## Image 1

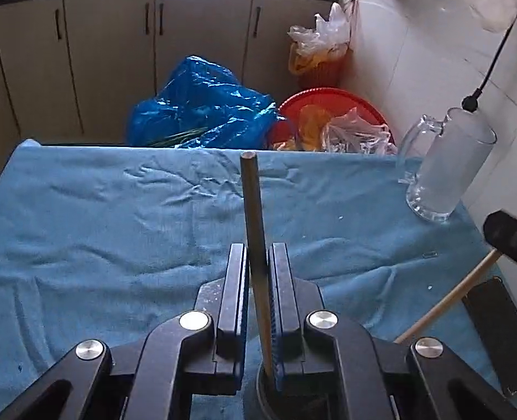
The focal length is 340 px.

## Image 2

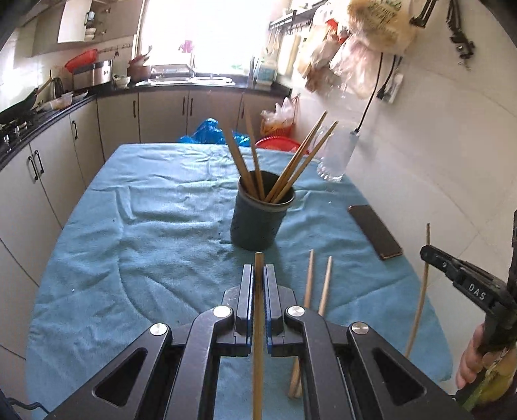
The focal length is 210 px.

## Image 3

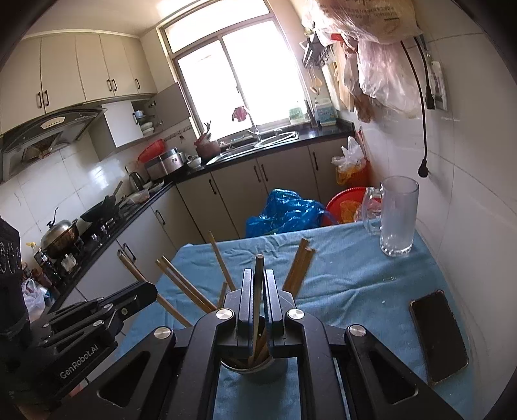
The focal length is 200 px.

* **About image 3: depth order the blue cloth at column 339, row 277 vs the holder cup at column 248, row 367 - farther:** the blue cloth
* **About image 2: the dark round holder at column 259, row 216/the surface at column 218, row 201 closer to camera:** the dark round holder at column 259, row 216
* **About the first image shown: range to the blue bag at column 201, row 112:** 74.5 centimetres
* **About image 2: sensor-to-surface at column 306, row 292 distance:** 27.5 centimetres
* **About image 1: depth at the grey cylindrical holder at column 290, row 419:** 18.6 centimetres
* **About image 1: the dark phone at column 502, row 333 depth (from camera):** 32.7 centimetres
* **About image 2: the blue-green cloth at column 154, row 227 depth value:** 30.7 centimetres
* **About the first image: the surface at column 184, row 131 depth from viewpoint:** 73.7 centimetres
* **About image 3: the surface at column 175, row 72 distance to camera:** 150.3 centimetres
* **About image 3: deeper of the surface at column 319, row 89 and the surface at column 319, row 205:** the surface at column 319, row 89
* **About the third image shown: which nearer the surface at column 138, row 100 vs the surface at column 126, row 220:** the surface at column 126, row 220
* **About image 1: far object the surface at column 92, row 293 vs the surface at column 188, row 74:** the surface at column 188, row 74
